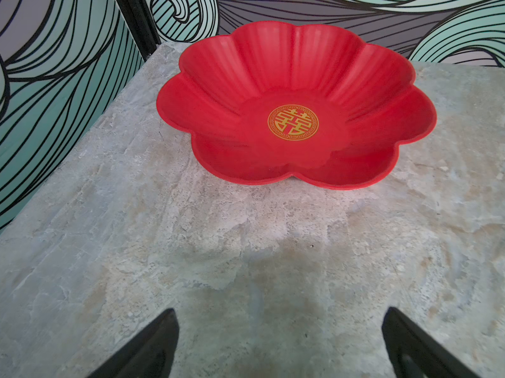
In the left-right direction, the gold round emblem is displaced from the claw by 2 cm right.
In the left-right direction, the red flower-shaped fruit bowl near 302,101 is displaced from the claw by 3 cm right.
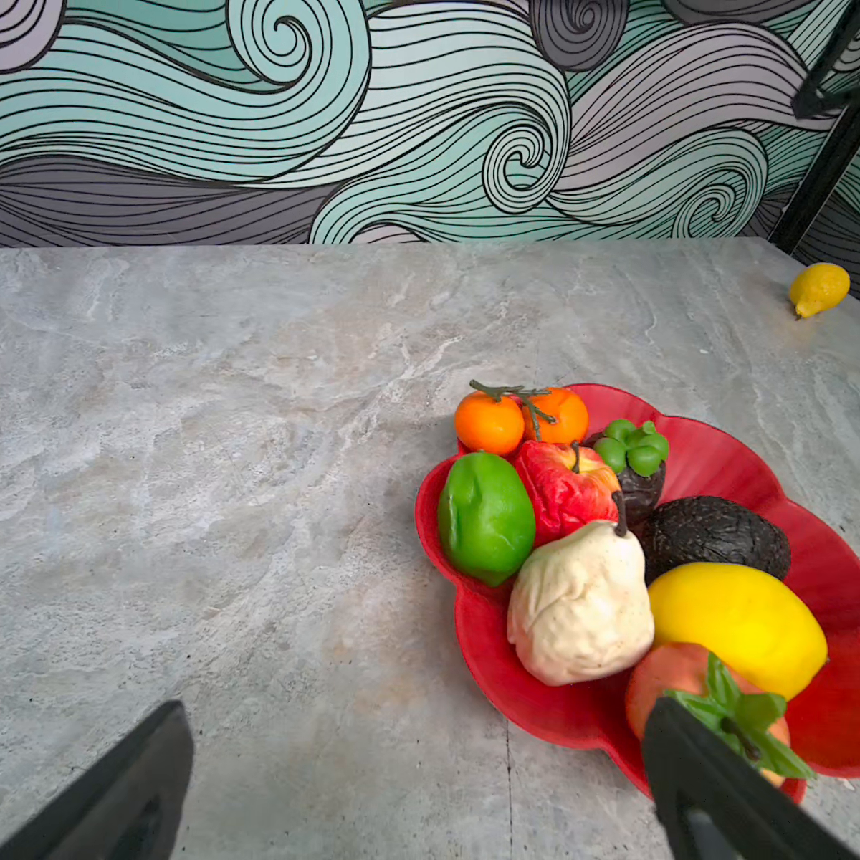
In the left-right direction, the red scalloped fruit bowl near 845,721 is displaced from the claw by 20 cm right.
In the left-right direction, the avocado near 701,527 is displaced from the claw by 17 cm right.
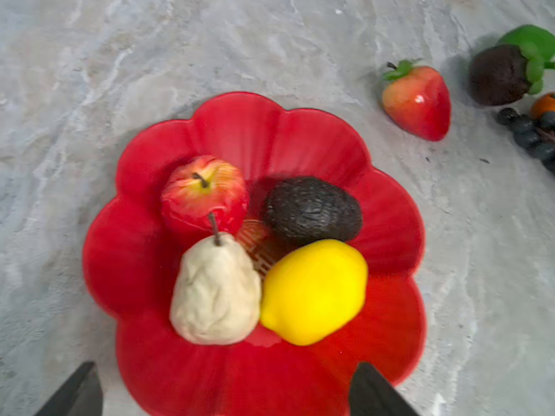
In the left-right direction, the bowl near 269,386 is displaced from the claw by 3 cm right.
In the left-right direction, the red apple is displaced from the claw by 1 cm left.
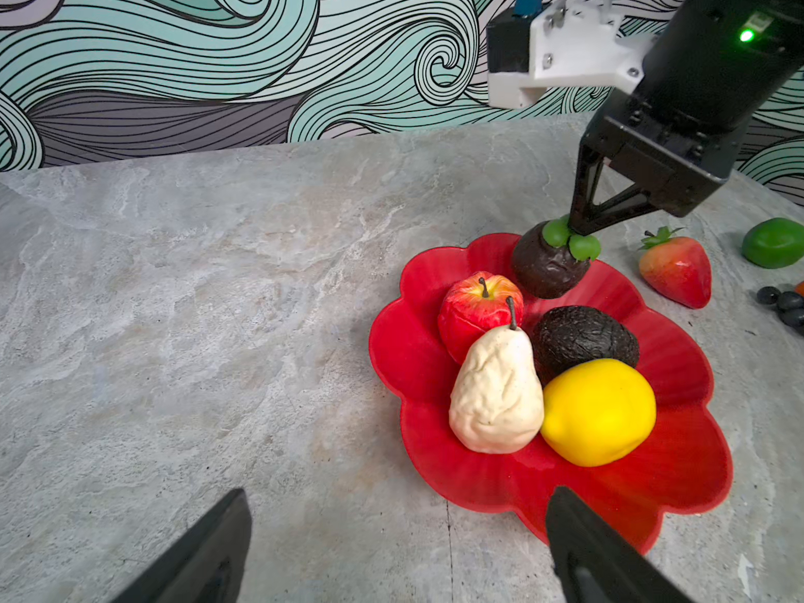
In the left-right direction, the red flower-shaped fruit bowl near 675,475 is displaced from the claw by 18 cm right.
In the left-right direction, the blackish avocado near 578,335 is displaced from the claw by 14 cm right.
